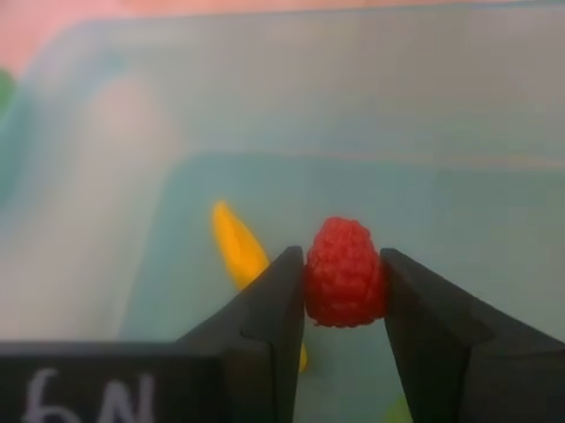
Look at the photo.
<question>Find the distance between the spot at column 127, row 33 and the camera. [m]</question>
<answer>0.119</answer>
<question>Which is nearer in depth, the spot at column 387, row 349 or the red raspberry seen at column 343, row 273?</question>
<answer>red raspberry seen at column 343, row 273</answer>
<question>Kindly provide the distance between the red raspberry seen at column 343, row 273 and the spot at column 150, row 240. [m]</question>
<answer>0.103</answer>
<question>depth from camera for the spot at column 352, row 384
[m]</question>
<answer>0.129</answer>
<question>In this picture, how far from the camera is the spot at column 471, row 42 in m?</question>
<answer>0.099</answer>
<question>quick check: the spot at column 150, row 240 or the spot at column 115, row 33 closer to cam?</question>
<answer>spot at column 115, row 33</answer>
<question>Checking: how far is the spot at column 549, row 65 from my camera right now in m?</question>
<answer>0.100</answer>
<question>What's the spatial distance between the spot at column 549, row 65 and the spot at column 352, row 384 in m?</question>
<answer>0.115</answer>
